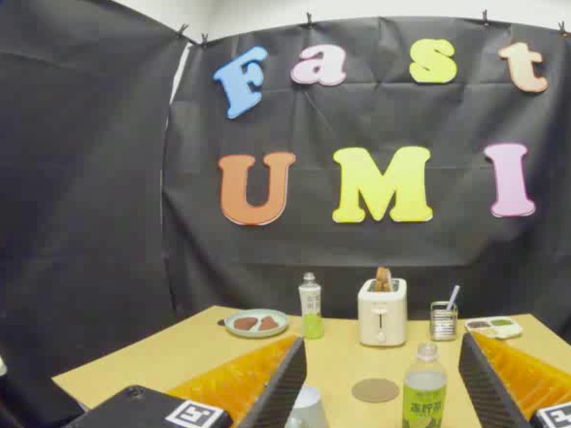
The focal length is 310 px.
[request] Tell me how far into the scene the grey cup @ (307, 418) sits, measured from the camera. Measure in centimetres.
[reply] about 38 cm
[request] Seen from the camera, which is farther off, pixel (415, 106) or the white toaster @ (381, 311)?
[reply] pixel (415, 106)
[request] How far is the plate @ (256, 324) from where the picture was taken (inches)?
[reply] about 36 in
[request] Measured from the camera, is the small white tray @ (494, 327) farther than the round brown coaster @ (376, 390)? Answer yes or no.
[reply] yes
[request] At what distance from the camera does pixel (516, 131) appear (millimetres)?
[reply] about 861 mm
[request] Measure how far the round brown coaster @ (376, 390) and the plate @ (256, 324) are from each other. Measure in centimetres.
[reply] about 48 cm
